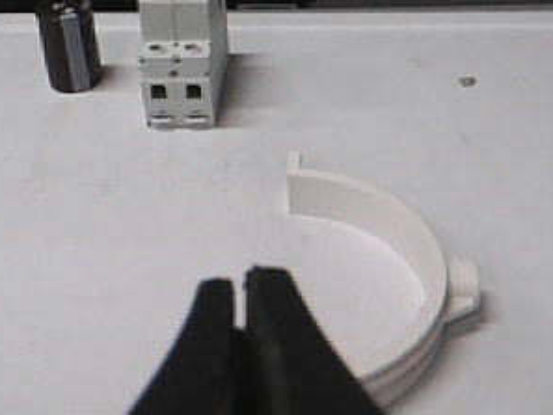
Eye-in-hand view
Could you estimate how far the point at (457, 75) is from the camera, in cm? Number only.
49.5
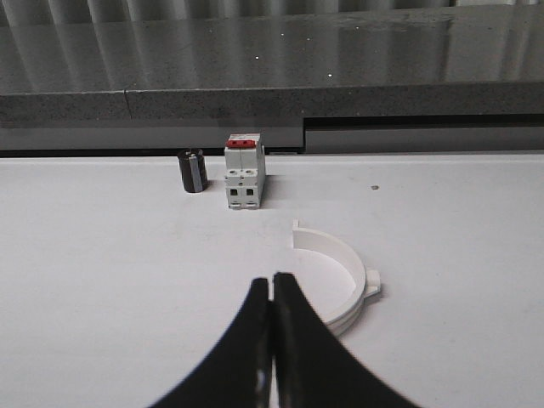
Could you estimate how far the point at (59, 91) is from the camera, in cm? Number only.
55.7
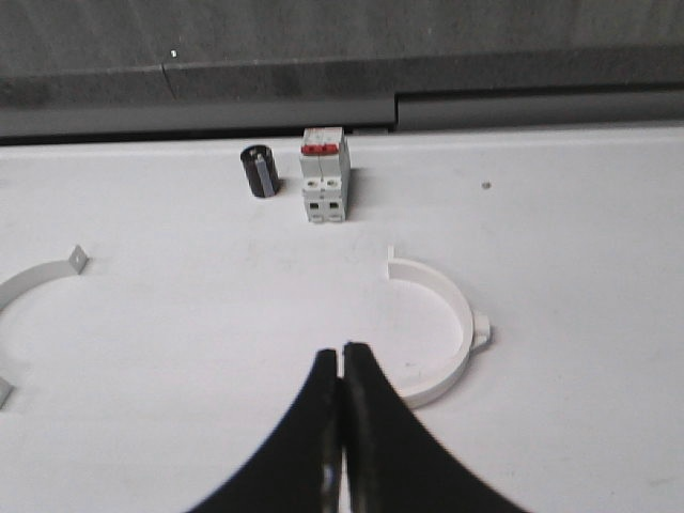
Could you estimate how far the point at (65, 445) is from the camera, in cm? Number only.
36.5
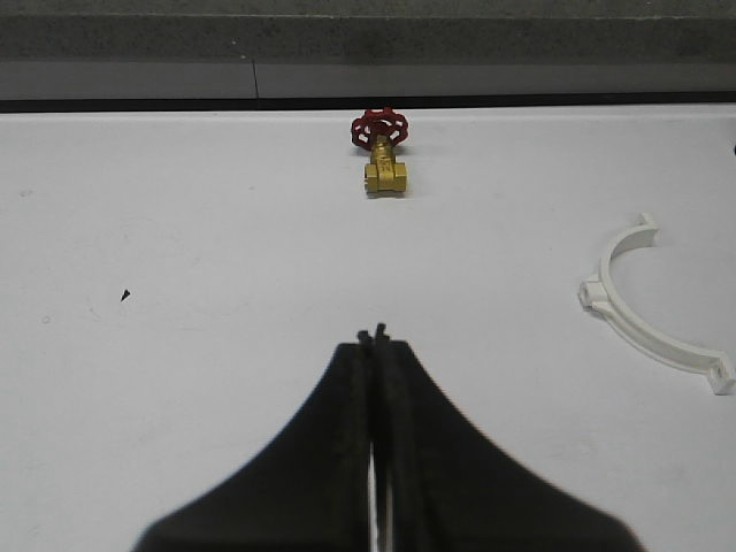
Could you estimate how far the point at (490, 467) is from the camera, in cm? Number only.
7.3
